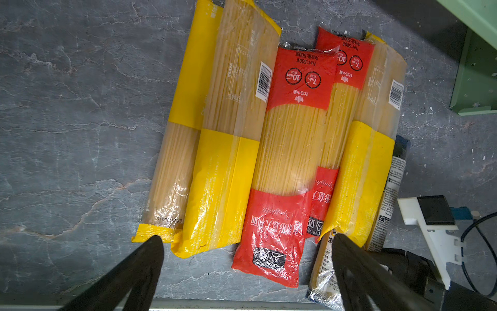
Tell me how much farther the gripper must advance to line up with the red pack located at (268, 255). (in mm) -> 73 mm
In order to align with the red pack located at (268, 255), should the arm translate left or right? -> Right
